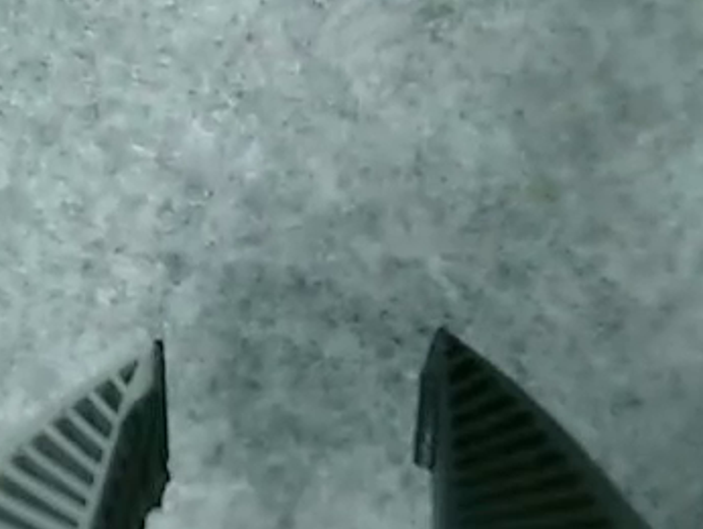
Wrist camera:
Tell me the distance from the viewpoint to the spot at (618, 271).
Answer: That's 146 millimetres.
Depth of the spot at (431, 182) from the viewer?
Answer: Its depth is about 140 millimetres.
Q: distance between the spot at (238, 385) and the spot at (431, 182)?
Answer: Around 42 millimetres.
how far away is the spot at (618, 271) from the spot at (9, 92)
Answer: The distance is about 95 millimetres.
camera to the spot at (238, 385) distance pls
Answer: I'd say 139 millimetres.
What's the camera's distance to the spot at (269, 493)?
Answer: About 142 millimetres from the camera.
Can you tell how far the spot at (299, 167) is from the camera?
Answer: That's 136 millimetres.
Give me the depth of the spot at (9, 92).
Answer: Roughly 128 millimetres.
